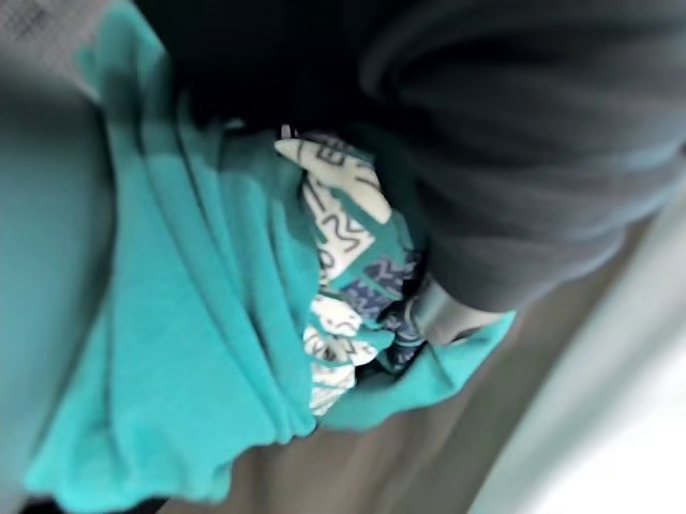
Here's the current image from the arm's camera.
When you look at this photo, can you tell me which of the two, the surface at [434, 169] or the surface at [338, 302], is positioned farther away from the camera that took it? -> surface at [338, 302]
the surface at [414, 376] or the surface at [142, 358] nearer to camera -> surface at [142, 358]
How far is the surface at [655, 170] from where the picture was taken? Report lengths in inches. -> 2.5
Range to the surface at [215, 202]? Report lengths in inches. -> 3.0
The surface at [590, 230]: more than 5 inches from the lens or not? True or false? -> False.
How far does the surface at [655, 170] sit from the surface at [215, 202]? Report lengths in inches. -> 3.6
